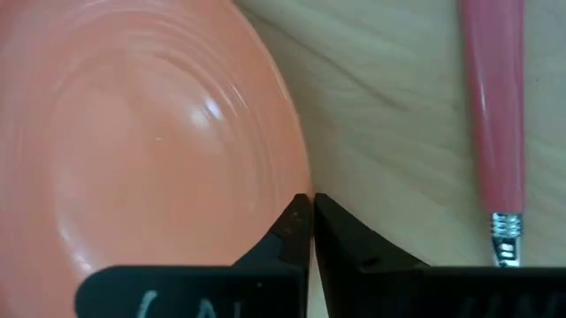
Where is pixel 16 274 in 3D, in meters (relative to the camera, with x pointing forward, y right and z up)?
(0.179, -0.170, -0.071)

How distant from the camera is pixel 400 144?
0.414 feet

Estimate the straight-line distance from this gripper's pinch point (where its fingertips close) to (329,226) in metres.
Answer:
0.030

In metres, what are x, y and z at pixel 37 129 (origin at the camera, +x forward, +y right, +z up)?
(0.172, -0.151, 0.020)

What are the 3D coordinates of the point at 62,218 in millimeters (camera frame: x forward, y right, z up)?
(175, -138, -35)

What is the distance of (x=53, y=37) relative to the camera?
0.162m

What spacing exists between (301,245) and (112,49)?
15.4 centimetres

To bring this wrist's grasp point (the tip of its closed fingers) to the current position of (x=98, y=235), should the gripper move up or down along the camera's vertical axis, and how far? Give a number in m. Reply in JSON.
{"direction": "down", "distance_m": 0.025}

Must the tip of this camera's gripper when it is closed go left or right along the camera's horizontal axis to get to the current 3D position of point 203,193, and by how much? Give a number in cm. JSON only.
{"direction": "left", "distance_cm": 5.3}

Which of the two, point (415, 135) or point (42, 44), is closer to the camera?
point (415, 135)

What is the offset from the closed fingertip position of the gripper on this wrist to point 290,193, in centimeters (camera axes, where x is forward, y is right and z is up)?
(3.0, -0.8, 0.4)

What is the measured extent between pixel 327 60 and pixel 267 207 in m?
0.077

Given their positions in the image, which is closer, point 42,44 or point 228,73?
point 228,73

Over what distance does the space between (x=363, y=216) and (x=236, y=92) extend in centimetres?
8.5

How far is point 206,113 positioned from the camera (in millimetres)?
145

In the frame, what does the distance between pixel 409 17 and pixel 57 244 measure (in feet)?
0.763

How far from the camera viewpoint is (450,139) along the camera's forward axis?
0.393 feet

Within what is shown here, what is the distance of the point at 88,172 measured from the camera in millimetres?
167

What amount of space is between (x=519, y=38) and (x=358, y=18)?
0.062 m

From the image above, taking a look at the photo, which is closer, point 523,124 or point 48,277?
point 523,124

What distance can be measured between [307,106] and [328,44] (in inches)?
1.20

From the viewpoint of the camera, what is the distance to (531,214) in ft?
0.366

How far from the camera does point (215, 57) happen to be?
0.140m

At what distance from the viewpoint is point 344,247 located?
2.64 inches

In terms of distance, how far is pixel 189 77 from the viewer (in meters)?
0.144

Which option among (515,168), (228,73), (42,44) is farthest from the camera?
(42,44)

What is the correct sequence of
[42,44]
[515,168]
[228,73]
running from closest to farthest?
[515,168], [228,73], [42,44]
